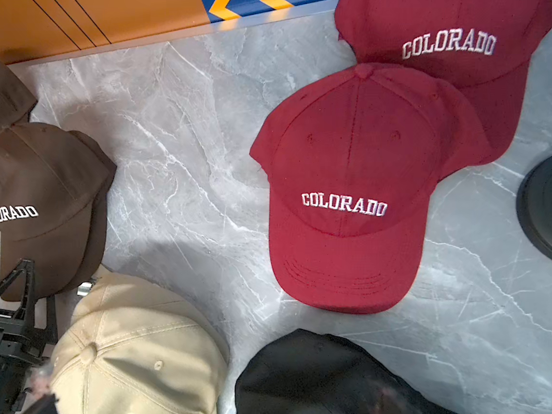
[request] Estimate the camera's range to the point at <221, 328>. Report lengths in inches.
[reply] about 15.0 in
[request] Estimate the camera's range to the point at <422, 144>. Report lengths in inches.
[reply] about 12.3 in
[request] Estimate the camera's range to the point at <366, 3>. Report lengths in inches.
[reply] about 15.9 in
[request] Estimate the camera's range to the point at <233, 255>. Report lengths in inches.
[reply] about 16.0 in
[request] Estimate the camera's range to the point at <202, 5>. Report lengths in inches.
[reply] about 20.6 in
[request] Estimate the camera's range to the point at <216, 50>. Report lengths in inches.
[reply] about 20.1 in
